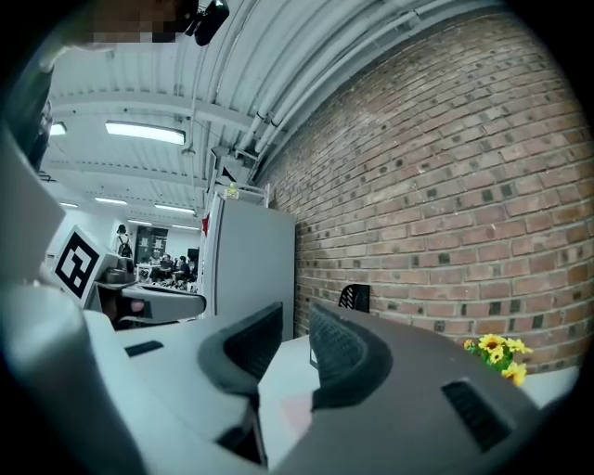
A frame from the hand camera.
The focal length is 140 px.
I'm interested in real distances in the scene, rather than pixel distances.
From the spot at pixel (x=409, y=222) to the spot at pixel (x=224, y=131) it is 235 cm.
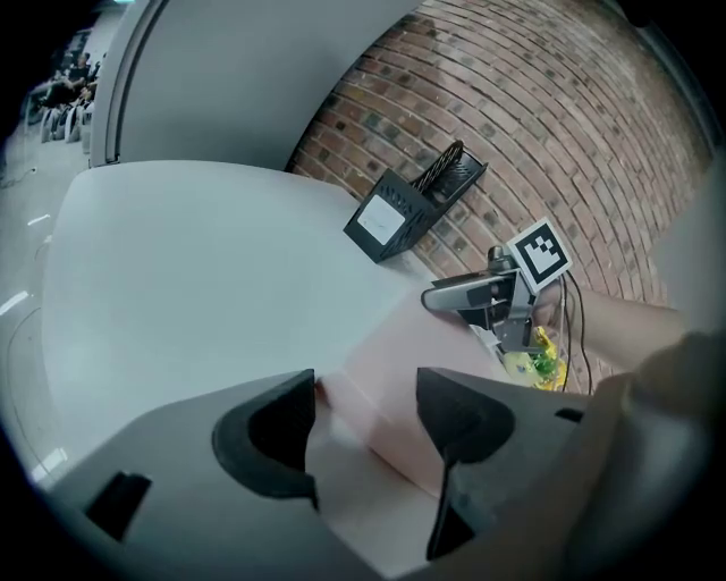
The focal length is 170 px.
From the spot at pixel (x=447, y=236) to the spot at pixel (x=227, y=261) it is 50 cm.
